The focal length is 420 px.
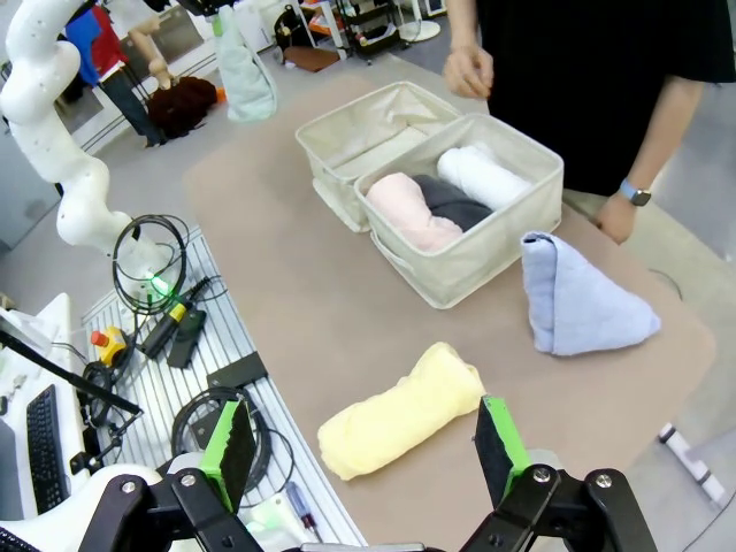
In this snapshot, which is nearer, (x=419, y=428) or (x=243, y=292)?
(x=419, y=428)

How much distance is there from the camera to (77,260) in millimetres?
2663

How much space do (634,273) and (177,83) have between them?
3.429 m

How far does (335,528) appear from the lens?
623 mm

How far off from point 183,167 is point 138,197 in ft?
1.396

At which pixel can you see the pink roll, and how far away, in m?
(403, 207), 0.637 m

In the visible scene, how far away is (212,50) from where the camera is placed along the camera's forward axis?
3.568 m

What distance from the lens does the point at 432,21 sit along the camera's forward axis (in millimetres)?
3155

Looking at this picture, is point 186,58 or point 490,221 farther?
point 186,58

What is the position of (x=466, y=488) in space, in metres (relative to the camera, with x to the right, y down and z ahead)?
(0.129, 0.268, 0.496)

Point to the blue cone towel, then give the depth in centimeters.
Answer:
(581, 304), 48.2 centimeters

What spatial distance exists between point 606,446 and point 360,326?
0.418 m

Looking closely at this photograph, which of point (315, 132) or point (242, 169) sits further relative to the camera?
point (242, 169)

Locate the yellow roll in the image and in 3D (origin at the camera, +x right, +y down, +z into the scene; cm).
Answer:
(403, 405), at (4.3, 15.1, 50.7)

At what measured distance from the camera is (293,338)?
2.267ft

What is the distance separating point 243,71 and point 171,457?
2.471 ft

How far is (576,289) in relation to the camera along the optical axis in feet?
1.551

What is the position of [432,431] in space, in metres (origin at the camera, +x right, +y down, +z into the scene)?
(0.083, 0.190, 0.512)

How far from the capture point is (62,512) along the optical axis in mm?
302

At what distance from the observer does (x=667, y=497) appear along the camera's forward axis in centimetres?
105.6
